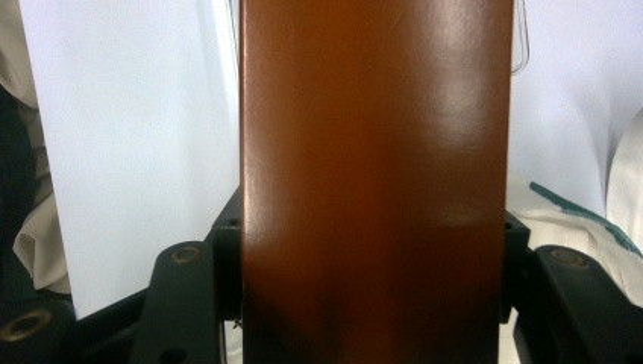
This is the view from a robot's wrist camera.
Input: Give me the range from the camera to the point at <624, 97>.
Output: Depth: 255mm.
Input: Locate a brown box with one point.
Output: <375, 182>
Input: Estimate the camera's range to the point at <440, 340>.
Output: Maybe 73mm.
